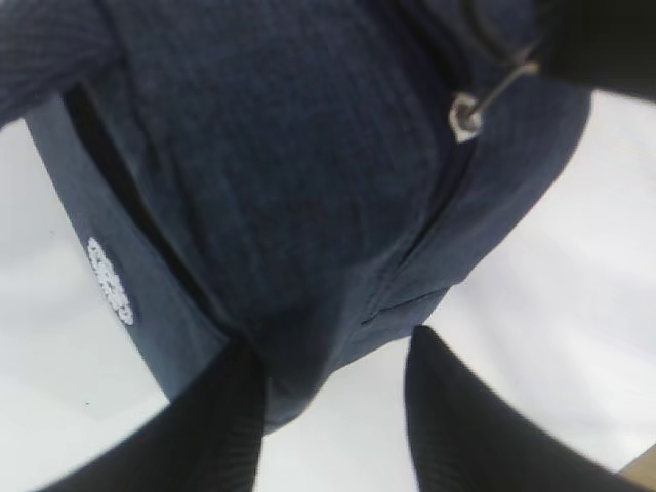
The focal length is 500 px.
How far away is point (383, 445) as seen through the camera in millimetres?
283

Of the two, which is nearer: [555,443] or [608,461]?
[555,443]

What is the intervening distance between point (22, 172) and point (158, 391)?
0.458 ft

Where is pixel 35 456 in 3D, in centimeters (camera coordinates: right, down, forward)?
(-13.6, 10.5, 23.6)

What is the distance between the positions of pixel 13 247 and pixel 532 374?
31.0cm

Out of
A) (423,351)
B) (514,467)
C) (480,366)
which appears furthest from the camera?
(480,366)

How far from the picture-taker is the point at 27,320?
0.253m

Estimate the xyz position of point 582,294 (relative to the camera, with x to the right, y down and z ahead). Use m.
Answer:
(0.177, 0.045, 0.353)

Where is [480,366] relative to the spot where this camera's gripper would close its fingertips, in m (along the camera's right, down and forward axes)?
(0.092, 0.050, 0.195)

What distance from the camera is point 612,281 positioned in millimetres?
364

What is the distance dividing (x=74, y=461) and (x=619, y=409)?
323 millimetres

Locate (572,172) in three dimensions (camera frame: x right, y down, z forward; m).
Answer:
(0.188, -0.044, 0.389)

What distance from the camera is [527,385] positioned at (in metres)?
0.320

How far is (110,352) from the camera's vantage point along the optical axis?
0.851 feet

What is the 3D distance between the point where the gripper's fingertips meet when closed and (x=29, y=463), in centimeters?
19.5

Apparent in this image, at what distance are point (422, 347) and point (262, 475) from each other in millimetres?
195

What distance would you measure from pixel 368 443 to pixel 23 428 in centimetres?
17.3

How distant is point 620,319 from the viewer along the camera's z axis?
355 mm

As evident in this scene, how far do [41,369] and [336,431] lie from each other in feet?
0.504

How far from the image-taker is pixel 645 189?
406 mm

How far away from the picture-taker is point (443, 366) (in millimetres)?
101

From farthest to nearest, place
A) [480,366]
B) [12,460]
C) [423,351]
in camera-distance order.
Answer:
[480,366], [12,460], [423,351]

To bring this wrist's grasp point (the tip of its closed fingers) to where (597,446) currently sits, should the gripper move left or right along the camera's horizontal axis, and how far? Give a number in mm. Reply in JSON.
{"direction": "right", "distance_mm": 166}

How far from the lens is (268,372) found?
112 mm

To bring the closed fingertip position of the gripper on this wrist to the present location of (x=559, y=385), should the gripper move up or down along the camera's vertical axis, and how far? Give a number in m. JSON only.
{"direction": "down", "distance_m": 0.065}

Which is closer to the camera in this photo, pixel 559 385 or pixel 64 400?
pixel 64 400

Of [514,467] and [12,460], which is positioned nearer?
[514,467]
